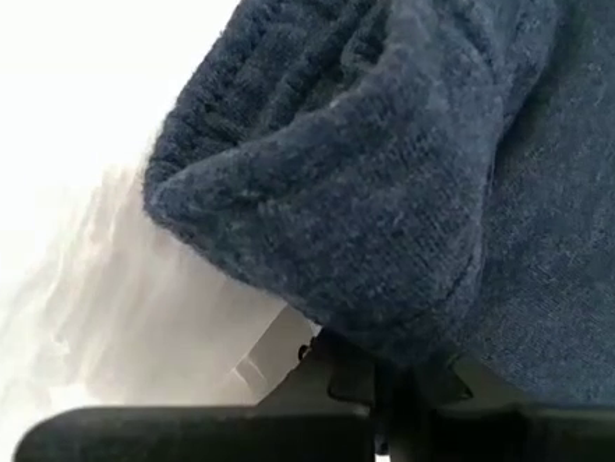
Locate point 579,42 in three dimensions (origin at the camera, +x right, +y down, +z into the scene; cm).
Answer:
(8.1, -5.6, 13.1)

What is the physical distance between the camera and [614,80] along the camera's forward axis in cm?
13.5

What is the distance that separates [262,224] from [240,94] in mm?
31

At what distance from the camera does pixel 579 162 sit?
0.13 meters

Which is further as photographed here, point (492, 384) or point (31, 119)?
point (31, 119)

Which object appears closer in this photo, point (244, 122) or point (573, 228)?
point (244, 122)

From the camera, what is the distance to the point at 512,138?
12.9 centimetres

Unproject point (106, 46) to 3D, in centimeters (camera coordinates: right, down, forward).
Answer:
(-4.0, -3.6, 9.1)

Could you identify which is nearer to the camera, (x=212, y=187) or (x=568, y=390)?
(x=212, y=187)

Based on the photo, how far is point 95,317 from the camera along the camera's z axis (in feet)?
0.30

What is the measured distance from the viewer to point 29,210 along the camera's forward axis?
3.54 inches

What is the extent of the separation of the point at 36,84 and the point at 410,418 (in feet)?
0.30

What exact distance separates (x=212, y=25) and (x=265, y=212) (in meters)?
0.05

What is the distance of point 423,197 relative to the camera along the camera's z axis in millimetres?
81

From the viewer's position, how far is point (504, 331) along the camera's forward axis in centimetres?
12.7

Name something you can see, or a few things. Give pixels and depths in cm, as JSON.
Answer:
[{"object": "navy cloth", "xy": [406, 332], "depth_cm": 8.0}, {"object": "white label", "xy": [276, 355], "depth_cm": 10.6}]

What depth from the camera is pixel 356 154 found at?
77mm

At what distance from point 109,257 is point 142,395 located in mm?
30
